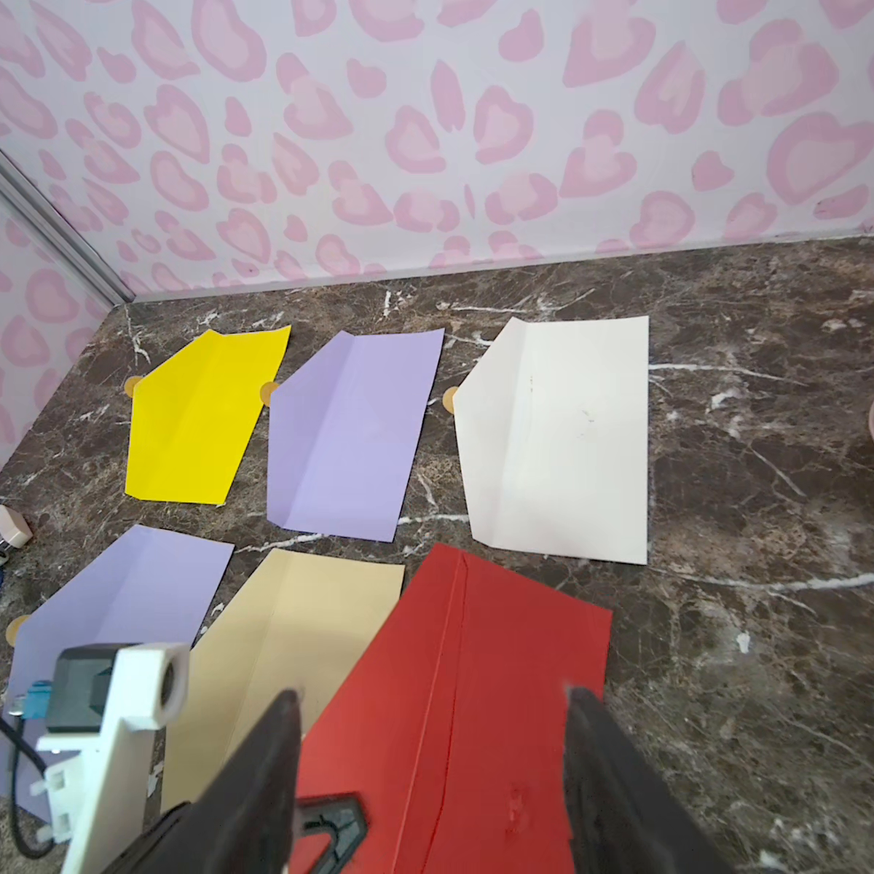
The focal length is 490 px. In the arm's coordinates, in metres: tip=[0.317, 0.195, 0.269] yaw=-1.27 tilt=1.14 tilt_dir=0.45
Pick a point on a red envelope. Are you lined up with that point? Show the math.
Red envelope: pixel (436, 735)
Going straight down, the gripper lands at: (560, 800)
Offset right in the image ≈ -0.041 m
Offset up in the image ≈ 0.018 m
Image right, in the arm's axes = (cos(yaw), sin(yaw)) = (cos(-1.27), sin(-1.27)) = (0.296, -0.955)
Image up, in the arm's axes = (-sin(yaw), cos(yaw)) = (0.955, 0.296)
Move = offset right × image right + offset up × image up = -0.041 × (0.296, -0.955) + 0.018 × (0.955, 0.296) = (0.005, 0.044) m
New position = tip + move = (0.317, 0.195) + (0.005, 0.044) = (0.322, 0.239) m
Distance to move = √(0.005² + 0.044²) = 0.044 m
Lined up (within 0.02 m)? 0.044 ≥ 0.02, so no
